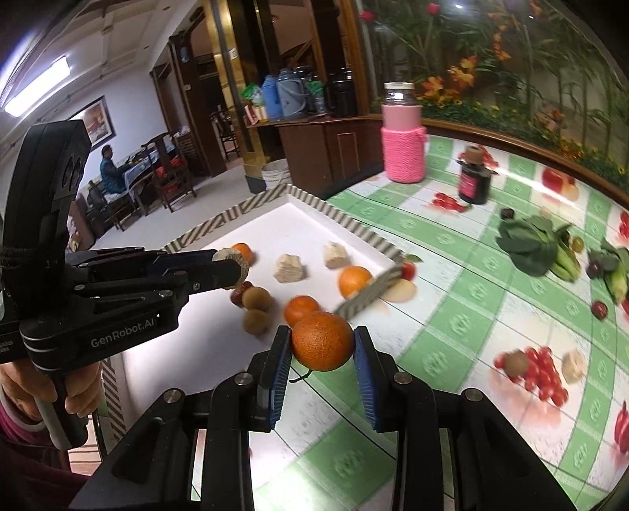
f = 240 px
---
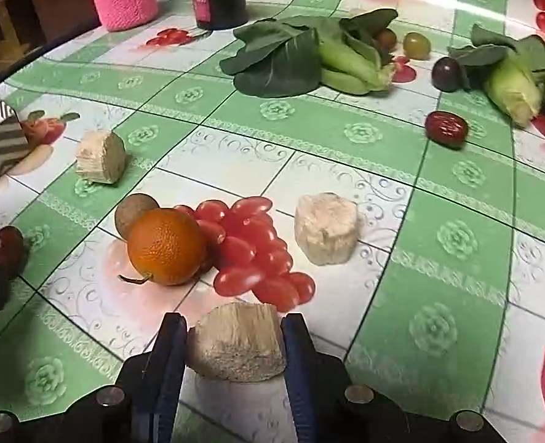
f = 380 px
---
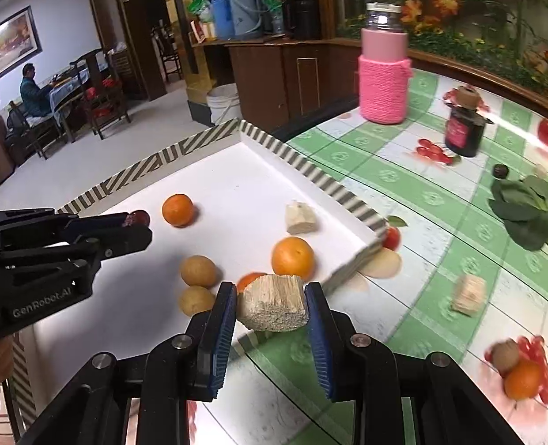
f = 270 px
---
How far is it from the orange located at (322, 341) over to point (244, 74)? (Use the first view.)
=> ~83.1 in.
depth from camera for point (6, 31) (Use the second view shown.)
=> ~59.1 in.
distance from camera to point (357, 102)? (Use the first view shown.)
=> ~43.6 in.
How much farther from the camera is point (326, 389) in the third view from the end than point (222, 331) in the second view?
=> 2.7 in.
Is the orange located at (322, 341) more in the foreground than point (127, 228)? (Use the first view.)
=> Yes.
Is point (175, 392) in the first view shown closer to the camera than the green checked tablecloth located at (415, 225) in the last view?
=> Yes.
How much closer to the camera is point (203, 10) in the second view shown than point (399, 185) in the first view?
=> 2.2 in.
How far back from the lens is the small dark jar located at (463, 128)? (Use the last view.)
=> ~11.0 in.
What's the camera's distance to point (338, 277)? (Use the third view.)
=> ~7.2 in.
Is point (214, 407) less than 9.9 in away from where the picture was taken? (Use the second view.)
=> Yes.
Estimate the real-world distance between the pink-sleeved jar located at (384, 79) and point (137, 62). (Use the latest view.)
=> ~139.6 in.
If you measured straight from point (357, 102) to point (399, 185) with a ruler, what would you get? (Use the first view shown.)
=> ~42.1 in.
